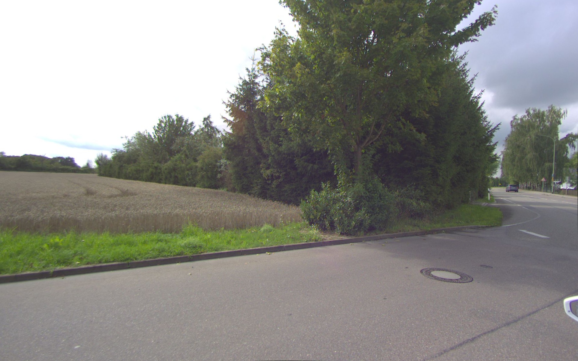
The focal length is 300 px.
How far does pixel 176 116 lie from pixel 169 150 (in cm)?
505

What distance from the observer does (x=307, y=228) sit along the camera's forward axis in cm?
814

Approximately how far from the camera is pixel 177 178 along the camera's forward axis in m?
29.7

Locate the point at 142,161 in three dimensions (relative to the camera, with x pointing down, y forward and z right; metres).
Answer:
(-2.62, 39.24, -19.68)

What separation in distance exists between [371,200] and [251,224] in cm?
356

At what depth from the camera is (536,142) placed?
6658cm

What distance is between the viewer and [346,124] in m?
8.56

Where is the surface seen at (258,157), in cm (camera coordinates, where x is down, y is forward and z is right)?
(-148, 1808, -201)

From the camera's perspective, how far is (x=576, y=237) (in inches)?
328

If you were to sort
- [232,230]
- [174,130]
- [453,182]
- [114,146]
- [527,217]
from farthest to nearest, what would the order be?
[114,146], [174,130], [453,182], [527,217], [232,230]

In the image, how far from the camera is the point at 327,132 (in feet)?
32.1

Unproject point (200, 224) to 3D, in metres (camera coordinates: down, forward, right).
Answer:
(1.02, 7.47, -2.28)

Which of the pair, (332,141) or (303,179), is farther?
(303,179)

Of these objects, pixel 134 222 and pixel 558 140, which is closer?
pixel 134 222

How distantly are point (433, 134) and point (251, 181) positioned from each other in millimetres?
11588

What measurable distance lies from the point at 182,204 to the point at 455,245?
779 centimetres

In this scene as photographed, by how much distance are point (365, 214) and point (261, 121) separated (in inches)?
451

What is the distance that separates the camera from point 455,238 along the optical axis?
26.3 ft

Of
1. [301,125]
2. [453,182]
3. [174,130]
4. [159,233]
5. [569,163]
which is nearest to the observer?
[159,233]

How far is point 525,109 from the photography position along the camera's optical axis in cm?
7019

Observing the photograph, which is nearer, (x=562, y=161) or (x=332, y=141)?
(x=332, y=141)

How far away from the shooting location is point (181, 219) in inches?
298

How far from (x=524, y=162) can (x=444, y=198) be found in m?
70.3
